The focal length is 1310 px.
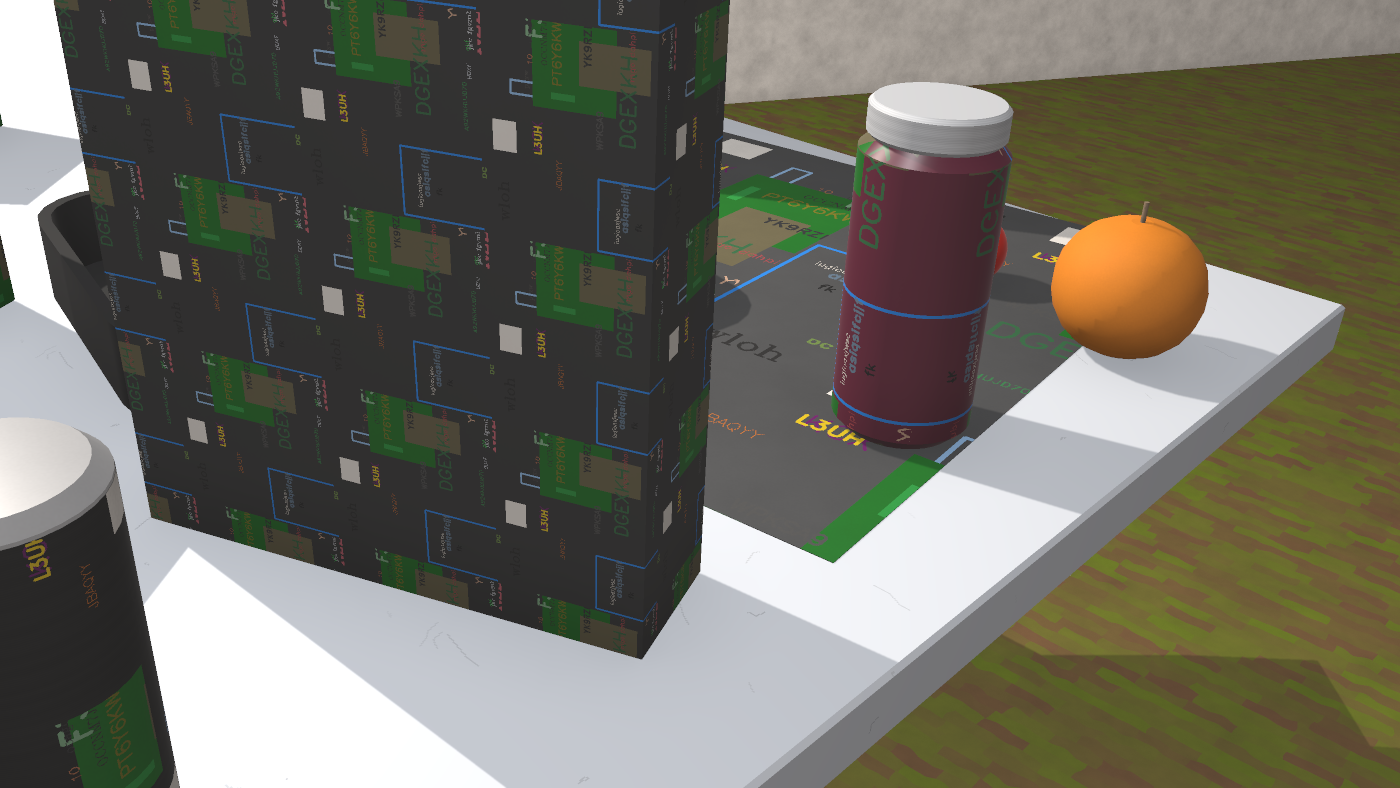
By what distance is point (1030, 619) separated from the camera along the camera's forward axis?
1.47 metres

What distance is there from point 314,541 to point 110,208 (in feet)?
0.44

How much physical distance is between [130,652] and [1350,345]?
220.0cm

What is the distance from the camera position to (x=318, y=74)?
384mm

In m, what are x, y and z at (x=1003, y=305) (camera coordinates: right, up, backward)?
(0.165, 0.048, -0.709)

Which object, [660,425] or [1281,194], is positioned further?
[1281,194]

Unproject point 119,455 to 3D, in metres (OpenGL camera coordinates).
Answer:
(-0.239, -0.025, -0.539)

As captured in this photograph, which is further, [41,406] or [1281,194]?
[1281,194]

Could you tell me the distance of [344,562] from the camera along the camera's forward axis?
47.1cm

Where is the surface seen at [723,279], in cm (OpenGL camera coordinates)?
(1.3, 6.3, -72.4)

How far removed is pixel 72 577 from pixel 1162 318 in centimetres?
49.6

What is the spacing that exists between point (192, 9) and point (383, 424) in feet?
0.46

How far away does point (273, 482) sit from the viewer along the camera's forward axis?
46.6 cm

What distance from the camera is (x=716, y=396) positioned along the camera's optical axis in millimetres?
605

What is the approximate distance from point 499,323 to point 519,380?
0.063 feet

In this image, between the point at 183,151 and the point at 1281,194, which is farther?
the point at 1281,194

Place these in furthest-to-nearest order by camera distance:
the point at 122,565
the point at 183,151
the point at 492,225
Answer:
the point at 183,151 → the point at 492,225 → the point at 122,565

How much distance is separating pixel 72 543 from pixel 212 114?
17.5 cm

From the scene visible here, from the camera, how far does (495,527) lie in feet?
1.43

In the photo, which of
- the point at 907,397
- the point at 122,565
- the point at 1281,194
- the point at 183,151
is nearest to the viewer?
the point at 122,565

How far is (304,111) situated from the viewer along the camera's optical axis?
1.283 feet

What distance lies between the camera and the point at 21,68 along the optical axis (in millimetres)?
1034

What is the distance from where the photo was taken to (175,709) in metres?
0.41
